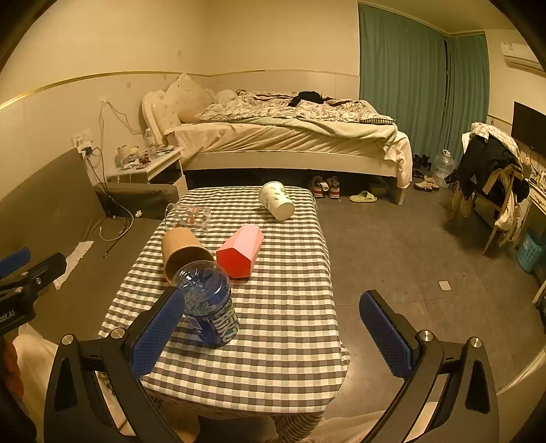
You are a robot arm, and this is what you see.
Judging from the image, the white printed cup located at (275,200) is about 4 in long.
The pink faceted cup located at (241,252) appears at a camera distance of 13 in.
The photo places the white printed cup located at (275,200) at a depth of 19 in.
